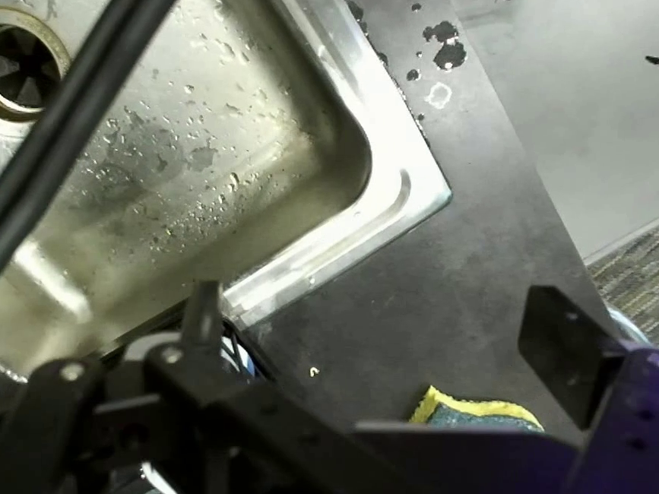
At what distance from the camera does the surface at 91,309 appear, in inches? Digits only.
22.4
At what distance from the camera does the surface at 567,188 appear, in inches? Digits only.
58.6
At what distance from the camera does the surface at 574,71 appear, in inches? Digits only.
53.3
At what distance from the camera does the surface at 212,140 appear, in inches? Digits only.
20.9
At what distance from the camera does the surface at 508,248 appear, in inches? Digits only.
18.5
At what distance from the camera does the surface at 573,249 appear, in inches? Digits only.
18.8
